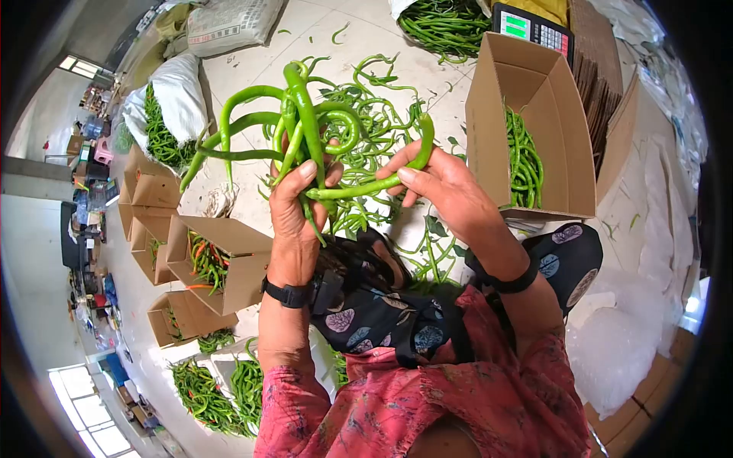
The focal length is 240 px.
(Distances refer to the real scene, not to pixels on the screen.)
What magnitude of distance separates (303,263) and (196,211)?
3.593 feet

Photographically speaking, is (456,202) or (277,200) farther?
(277,200)

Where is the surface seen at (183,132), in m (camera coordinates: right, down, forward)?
(-0.855, -0.410, 0.858)

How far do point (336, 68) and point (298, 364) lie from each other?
1.009 meters

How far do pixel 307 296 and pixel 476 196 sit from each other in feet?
0.819

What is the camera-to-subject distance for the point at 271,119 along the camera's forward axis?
224mm

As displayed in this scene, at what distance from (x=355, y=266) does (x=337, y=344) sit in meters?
0.168

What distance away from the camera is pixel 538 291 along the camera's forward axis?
0.698ft

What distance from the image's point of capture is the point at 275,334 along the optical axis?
0.296m

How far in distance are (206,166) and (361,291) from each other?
1.076 meters

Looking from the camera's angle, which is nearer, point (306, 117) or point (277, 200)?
point (306, 117)

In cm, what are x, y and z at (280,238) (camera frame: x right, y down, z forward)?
(-9.3, 2.7, 27.3)

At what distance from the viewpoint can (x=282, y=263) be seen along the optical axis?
0.933 ft

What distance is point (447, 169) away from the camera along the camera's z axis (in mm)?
212

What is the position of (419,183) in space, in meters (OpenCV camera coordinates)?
(0.060, -0.032, 0.226)

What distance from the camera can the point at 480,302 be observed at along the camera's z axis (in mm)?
421

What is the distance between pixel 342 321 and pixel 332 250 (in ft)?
0.426

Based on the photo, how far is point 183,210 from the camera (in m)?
1.068

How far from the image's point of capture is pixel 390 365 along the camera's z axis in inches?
14.07

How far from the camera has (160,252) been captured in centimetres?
65.7
